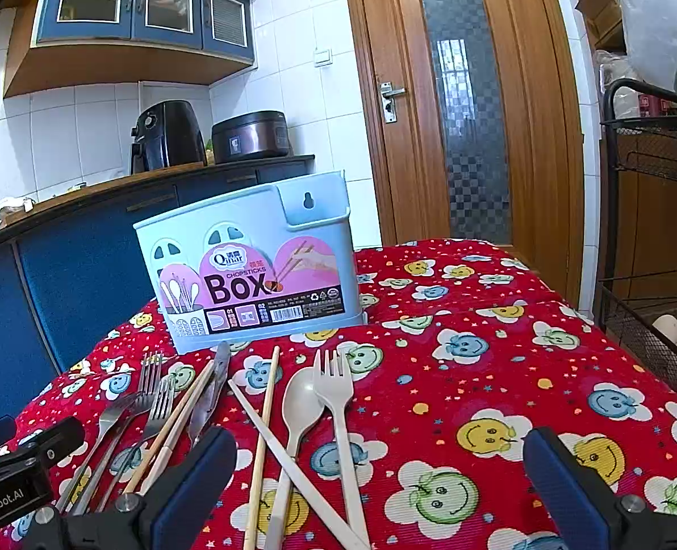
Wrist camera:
the spot at pixel (189, 411) depth value: 21 cm.
the spot at pixel (415, 234) observed depth: 147 cm.
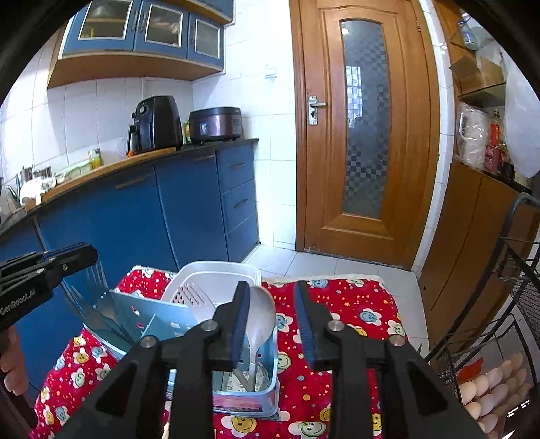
the spot at pixel (365, 84) depth value: 85 cm.
the spot at pixel (264, 136) observed depth: 123 cm.
